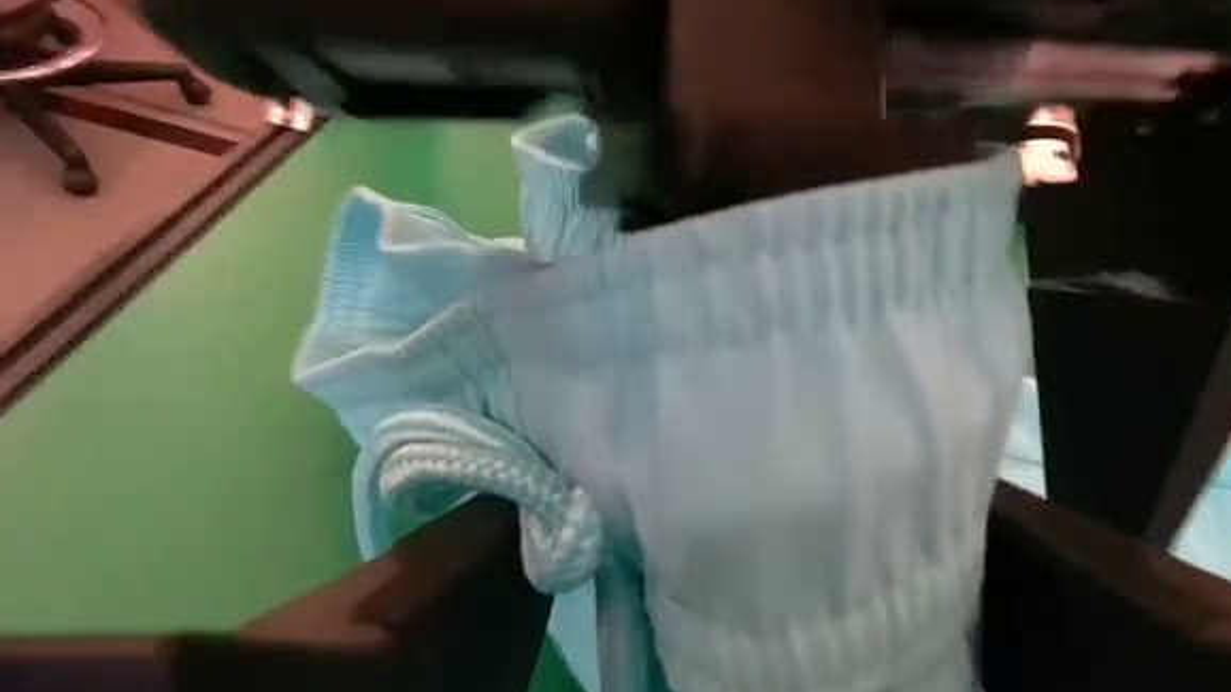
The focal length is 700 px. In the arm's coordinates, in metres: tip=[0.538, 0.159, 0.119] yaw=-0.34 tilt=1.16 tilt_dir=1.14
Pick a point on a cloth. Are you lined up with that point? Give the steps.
Cloth: pixel (720, 384)
Going straight down, the gripper lands at: (743, 484)
Gap right in the image ≈ -0.014 m
Gap up in the image ≈ -0.020 m (measured parallel to the ground, though from here the point appears above the landing spot)
Image right, in the arm's axes = (cos(yaw), sin(yaw)) = (cos(-0.34), sin(-0.34)) = (0.943, -0.333)
Image up, in the arm's axes = (-sin(yaw), cos(yaw)) = (0.333, 0.943)
Move = gap right × image right + gap up × image up = -0.014 × (0.943, -0.333) + (-0.020) × (0.333, 0.943) = (-0.020, -0.014) m
New position = tip + move = (0.538, 0.159) + (-0.020, -0.014) = (0.518, 0.145) m
Length of the move = √((-0.020)² + (-0.014)²) = 0.024 m
Lined up (within 0.02 m)? 0.024 ≥ 0.02, so no
